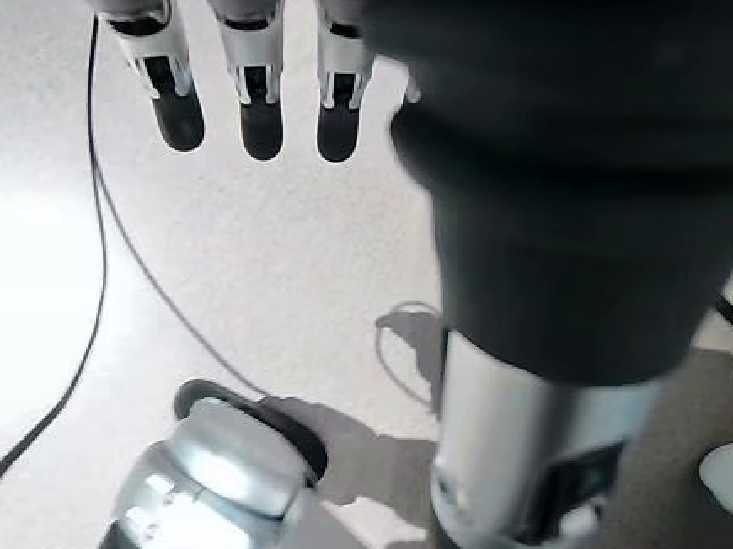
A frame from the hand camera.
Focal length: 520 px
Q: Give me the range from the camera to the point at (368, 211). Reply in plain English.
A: That's 0.689 m.
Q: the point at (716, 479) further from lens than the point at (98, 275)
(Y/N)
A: Y
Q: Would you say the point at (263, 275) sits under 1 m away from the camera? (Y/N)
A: Y
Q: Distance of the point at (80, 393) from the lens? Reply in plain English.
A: Close to 0.540 m.
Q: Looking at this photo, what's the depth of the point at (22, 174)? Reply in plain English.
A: 0.564 m from the camera.
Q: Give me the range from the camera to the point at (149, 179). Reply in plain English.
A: The point at (149, 179) sits about 0.608 m away.
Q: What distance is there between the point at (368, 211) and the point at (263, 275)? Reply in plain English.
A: My estimate is 0.165 m.
